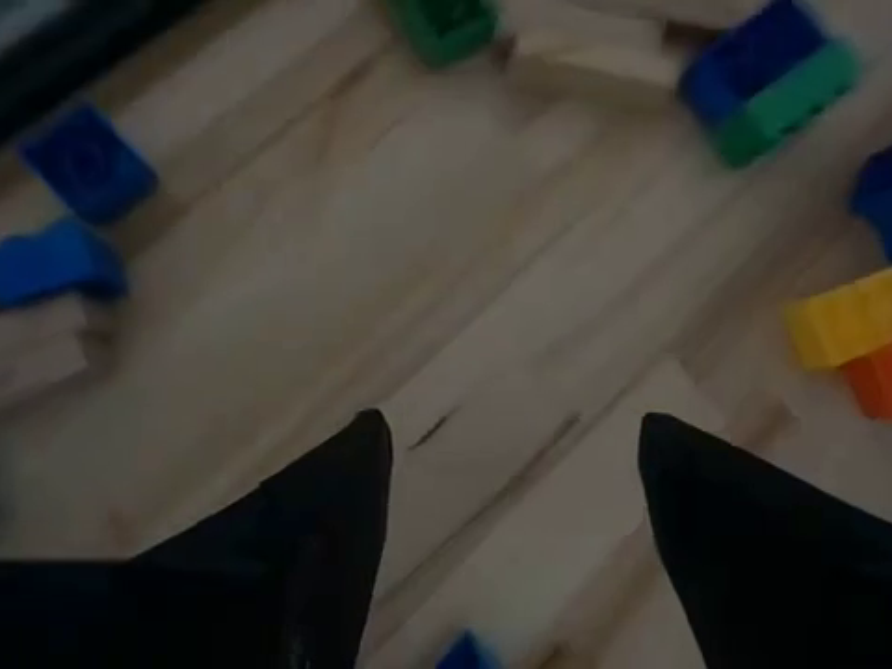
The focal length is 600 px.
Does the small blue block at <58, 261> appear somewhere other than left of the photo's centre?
No

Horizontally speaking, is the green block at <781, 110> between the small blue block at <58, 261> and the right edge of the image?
Yes

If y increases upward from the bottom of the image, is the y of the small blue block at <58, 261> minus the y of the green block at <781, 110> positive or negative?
Negative

